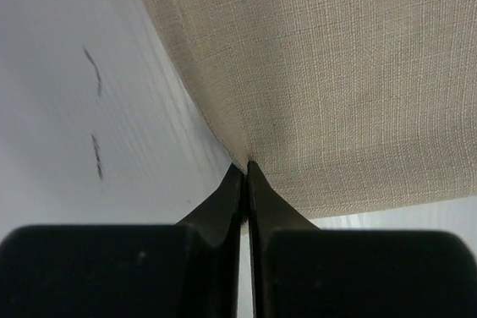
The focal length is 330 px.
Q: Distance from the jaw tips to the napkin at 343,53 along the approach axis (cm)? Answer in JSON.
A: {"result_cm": 2.1}
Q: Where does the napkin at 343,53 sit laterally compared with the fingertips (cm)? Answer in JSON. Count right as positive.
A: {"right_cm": 3.8}
